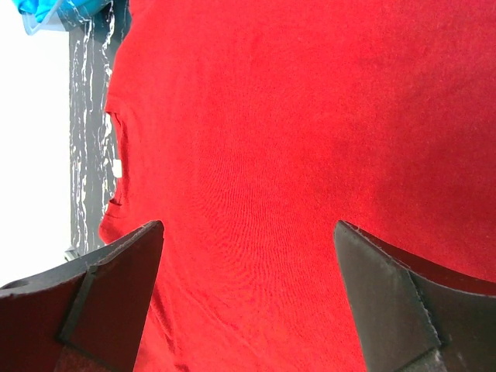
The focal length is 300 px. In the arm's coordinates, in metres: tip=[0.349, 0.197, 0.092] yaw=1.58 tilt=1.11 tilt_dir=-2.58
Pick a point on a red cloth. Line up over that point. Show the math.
Red cloth: at (276, 119)
Going straight down, the gripper lands at: (332, 217)
Gap right in the image ≈ -0.045 m
Gap up in the image ≈ 0.072 m
Image right, in the arm's axes = (cos(yaw), sin(yaw)) = (cos(1.58), sin(1.58)) = (-0.009, 1.000)
Image up, in the arm's axes = (-sin(yaw), cos(yaw)) = (-1.000, -0.009)
Move = gap right × image right + gap up × image up = -0.045 × (-0.009, 1.000) + 0.072 × (-1.000, -0.009) = (-0.072, -0.046) m
New position = tip + move = (0.349, 0.197) + (-0.072, -0.046) = (0.277, 0.151) m
Length of the move = √((-0.072)² + (-0.046)²) = 0.085 m
Lined up before the move (within 0.02 m)? 0.085 ≥ 0.02, so no
